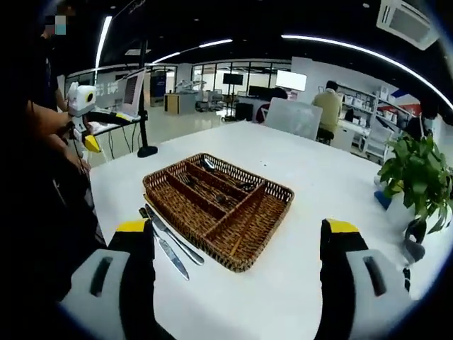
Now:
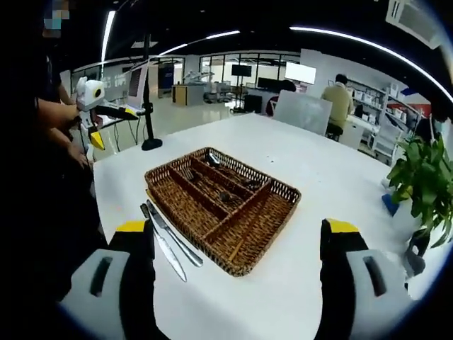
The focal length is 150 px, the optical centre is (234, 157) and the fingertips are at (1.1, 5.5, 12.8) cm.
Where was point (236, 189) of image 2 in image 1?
[231, 191]
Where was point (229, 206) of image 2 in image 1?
[226, 207]
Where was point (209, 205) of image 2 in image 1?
[206, 206]
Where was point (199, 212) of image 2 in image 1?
[197, 213]
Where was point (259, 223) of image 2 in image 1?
[255, 221]
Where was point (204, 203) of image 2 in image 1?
[202, 205]
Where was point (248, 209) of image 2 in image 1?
[244, 209]
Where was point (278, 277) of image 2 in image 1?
[278, 271]
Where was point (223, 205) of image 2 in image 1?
[220, 206]
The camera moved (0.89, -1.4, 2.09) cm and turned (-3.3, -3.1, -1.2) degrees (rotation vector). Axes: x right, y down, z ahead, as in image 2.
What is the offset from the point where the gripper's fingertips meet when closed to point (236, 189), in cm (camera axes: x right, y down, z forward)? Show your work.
Same point in image 1: (231, 191)
Lens distortion: small
With the camera's turn undone = (231, 191) rotated by (3.3, 3.1, 1.2) degrees = (238, 182)
Parallax in y = 182 - 189 = -7 px, too small to triangulate
Depth by eye ≈ 38.6 cm
Right of the camera = (x - centre x) × depth / focal length = (236 - 234) × 38.6 / 150 = 0.5 cm
Down from the camera = (y - centre y) × depth / focal length = (189 - 157) × 38.6 / 150 = 8.2 cm
Offset = (right, down, depth) - fingertips = (0.5, 8.2, 38.6) - (1.1, 5.5, 12.8) = (-0.6, 2.7, 25.8) cm
Is that point where the fingertips would close? no
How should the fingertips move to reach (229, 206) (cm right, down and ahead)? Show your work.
Same point in image 1: (226, 207)
Lens distortion: small
With the camera's turn undone = (226, 207) rotated by (3.3, 3.1, 1.2) degrees = (233, 197)
Parallax in y = 197 - 206 = -9 px, too small to triangulate
Depth by eye ≈ 35.7 cm
Right of the camera ≈ -1.2 cm
Down from the camera ≈ 12.1 cm
Offset = (right, down, depth) - fingertips = (-1.2, 12.1, 35.7) - (1.1, 5.5, 12.8) = (-2.3, 6.6, 22.9) cm
Is that point where the fingertips would close? no
